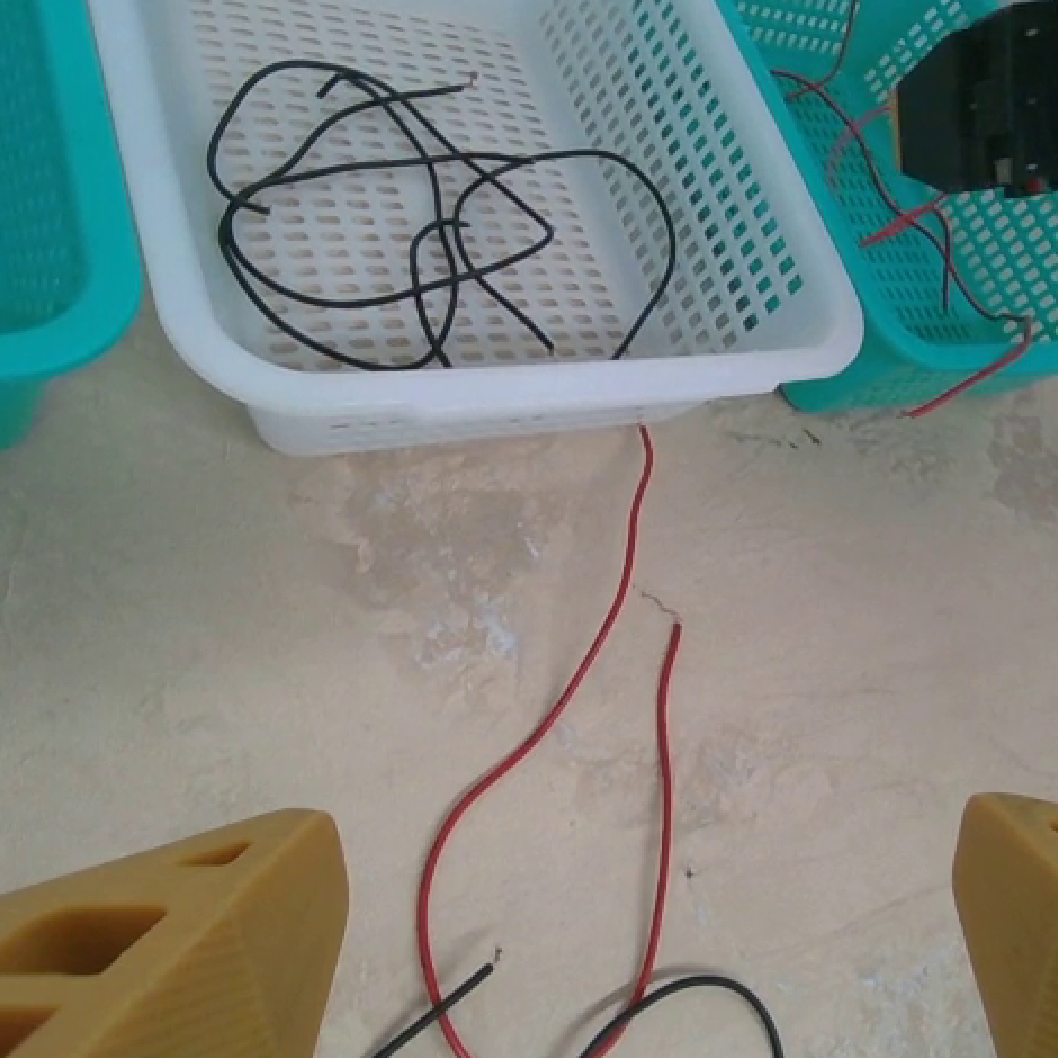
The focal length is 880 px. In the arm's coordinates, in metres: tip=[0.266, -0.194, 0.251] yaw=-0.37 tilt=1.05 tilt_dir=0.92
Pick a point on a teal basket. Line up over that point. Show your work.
Teal basket: at (30, 253)
Spot straight below the gripper: (317, 960)
Gap right in the picture ~ -0.137 m
Gap up in the picture ~ 0.202 m
Picture right, in the arm's axes = (cos(yaw), sin(yaw)) = (cos(-0.37), sin(-0.37)) = (0.932, -0.362)
Picture up, in the arm's axes = (-sin(yaw), cos(yaw)) = (0.362, 0.932)
Move = gap right * picture right + gap up * picture up = -0.137 * (0.932, -0.362) + 0.202 * (0.362, 0.932) = (-0.055, 0.238) m
New position = tip + move = (0.266, -0.194) + (-0.055, 0.238) = (0.211, 0.044) m
Distance to move = sqrt((-0.055)**2 + 0.238**2) = 0.244 m
Lined up before the move (within 0.02 m)? 0.244 >= 0.02, so no
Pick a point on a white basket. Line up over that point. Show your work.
White basket: at (626, 68)
Spot straight below the gripper: (317, 960)
Gap right in the picture ~ 0.068 m
Gap up in the picture ~ 0.414 m
Picture right, in the arm's axes = (cos(yaw), sin(yaw)) = (cos(-0.37), sin(-0.37)) = (0.932, -0.362)
Picture up, in the arm's axes = (-sin(yaw), cos(yaw)) = (0.362, 0.932)
Move = gap right * picture right + gap up * picture up = 0.068 * (0.932, -0.362) + 0.414 * (0.362, 0.932) = (0.213, 0.361) m
New position = tip + move = (0.266, -0.194) + (0.213, 0.361) = (0.479, 0.167) m
Distance to move = sqrt(0.213**2 + 0.361**2) = 0.419 m
Lined up before the move (within 0.02 m)? 0.419 >= 0.02, so no
